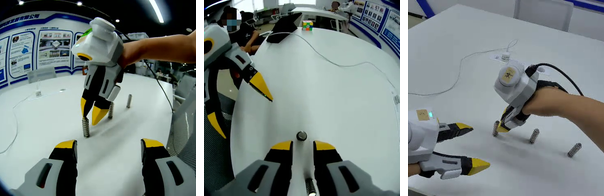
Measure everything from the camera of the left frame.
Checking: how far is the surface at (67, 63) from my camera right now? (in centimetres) Around 212.5 cm.
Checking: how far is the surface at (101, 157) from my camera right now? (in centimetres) Around 15.0 cm.
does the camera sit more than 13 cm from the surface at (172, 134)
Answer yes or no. Yes.
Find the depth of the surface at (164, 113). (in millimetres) Around 298 mm.
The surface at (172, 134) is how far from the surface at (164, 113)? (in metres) Around 0.111 m.
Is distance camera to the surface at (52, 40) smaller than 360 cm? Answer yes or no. Yes.
